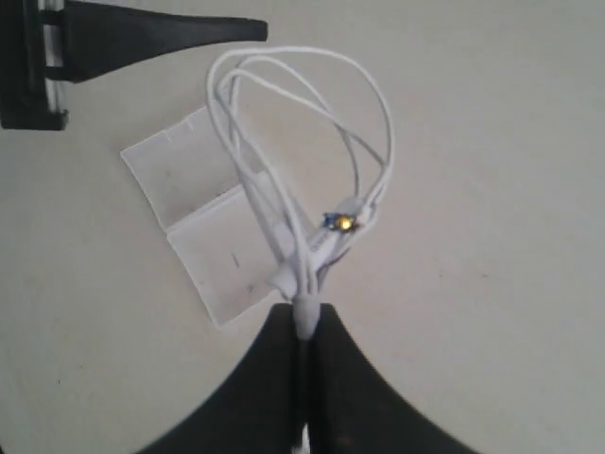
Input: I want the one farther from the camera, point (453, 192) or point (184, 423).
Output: Point (453, 192)
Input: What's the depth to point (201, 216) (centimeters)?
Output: 40.5 cm
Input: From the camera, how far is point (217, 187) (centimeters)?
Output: 41.7 cm
